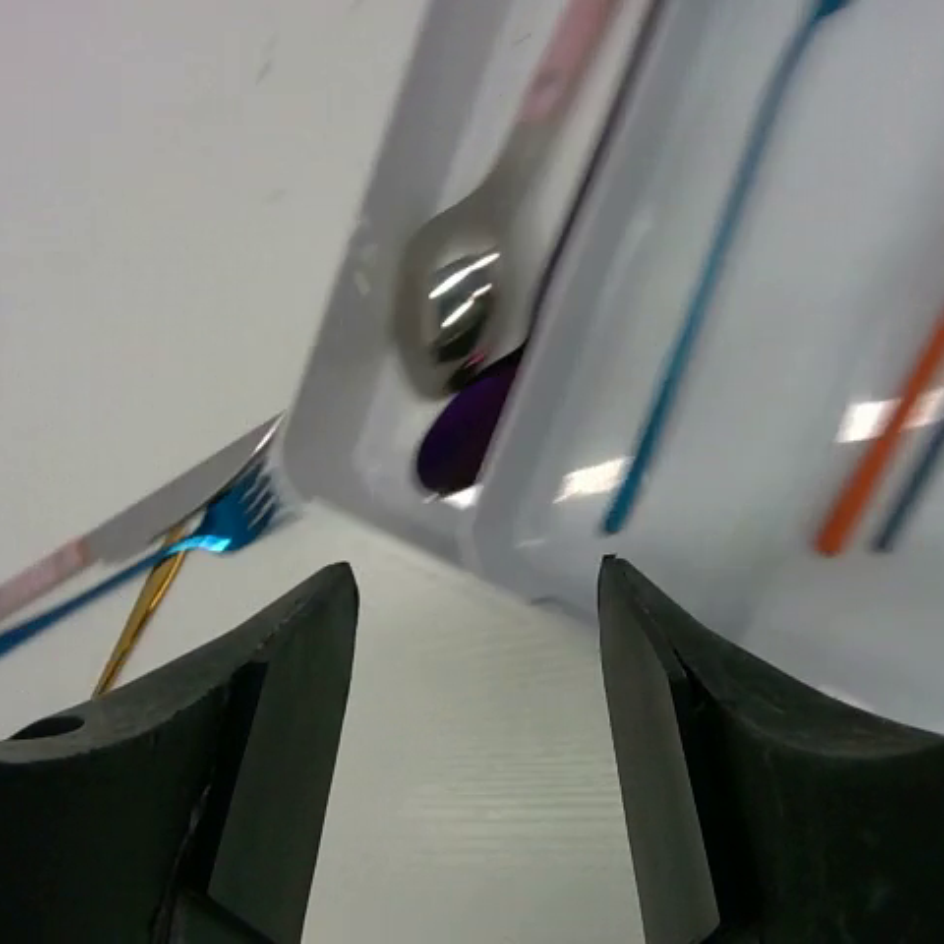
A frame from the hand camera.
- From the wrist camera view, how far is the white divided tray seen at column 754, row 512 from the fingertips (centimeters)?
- ~10.9 cm
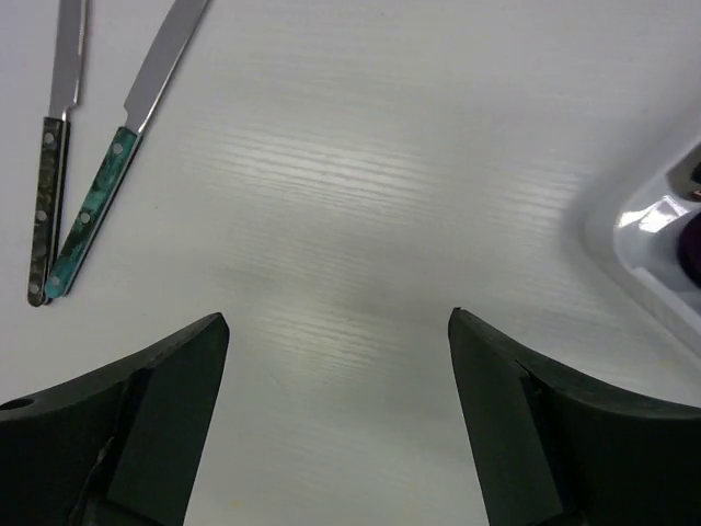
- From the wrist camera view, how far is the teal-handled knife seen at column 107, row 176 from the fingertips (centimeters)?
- ~17.9 cm
